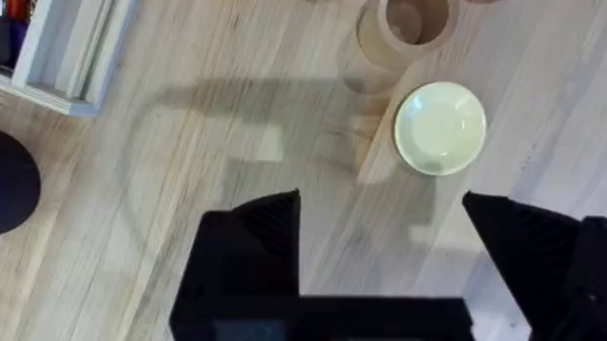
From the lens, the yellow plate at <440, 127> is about 0.313 m away.
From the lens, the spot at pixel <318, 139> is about 0.313 m away.
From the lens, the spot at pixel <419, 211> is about 0.326 m away.
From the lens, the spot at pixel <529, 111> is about 0.321 m away.
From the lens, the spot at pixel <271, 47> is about 0.301 m away.
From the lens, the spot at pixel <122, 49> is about 0.294 m away.
